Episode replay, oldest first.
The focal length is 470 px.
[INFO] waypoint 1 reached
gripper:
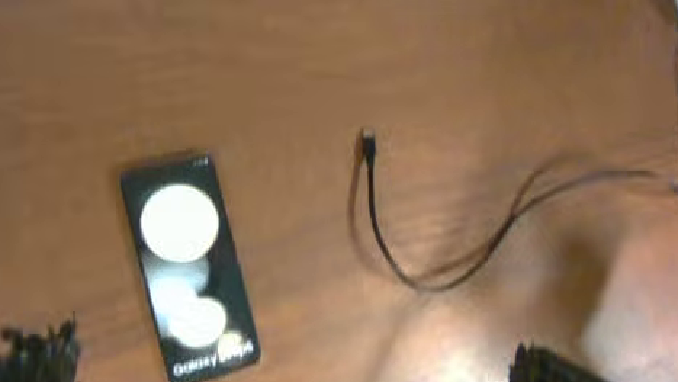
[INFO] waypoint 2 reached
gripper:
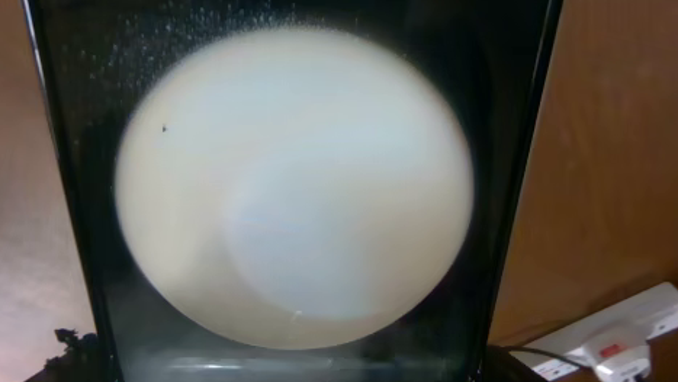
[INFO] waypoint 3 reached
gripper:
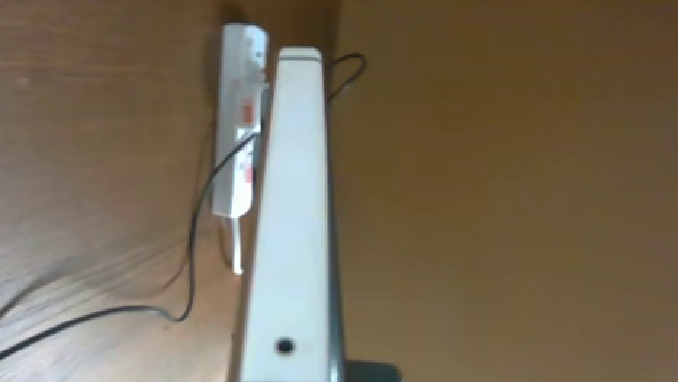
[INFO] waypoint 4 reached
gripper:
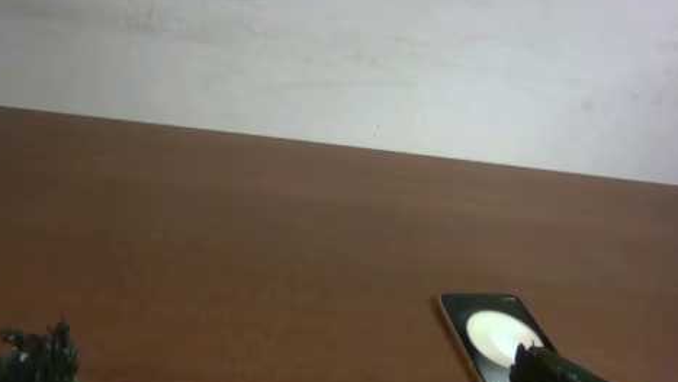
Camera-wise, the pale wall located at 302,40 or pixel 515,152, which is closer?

The pale wall located at 302,40 is closest.

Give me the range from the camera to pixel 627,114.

It's 648 millimetres away.

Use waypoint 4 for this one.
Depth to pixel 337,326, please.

It's 345 millimetres away.

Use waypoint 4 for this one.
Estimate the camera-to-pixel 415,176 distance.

Roughly 584 millimetres from the viewpoint.

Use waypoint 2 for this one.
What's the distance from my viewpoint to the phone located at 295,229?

Around 74 millimetres.

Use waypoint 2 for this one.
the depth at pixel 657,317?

Depth: 473 millimetres.

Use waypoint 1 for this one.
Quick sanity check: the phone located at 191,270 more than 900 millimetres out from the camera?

no

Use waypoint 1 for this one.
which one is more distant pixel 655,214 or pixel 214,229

Pixel 655,214 is further away.

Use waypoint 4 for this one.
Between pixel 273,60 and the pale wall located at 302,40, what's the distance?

Approximately 43 millimetres.

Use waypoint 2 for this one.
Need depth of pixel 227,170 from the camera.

Maybe 69 millimetres.

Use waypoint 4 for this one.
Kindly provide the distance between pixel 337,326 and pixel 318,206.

Straight line: 164 millimetres.

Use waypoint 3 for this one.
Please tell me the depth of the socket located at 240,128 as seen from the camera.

482 millimetres from the camera.

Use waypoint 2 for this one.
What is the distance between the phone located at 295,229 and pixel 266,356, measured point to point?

It's about 27 millimetres.

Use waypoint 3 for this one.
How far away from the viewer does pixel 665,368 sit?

756 millimetres, roughly.

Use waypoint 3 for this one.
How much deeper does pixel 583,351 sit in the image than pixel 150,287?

by 364 millimetres

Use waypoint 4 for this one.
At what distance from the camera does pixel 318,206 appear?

Depth: 485 millimetres.

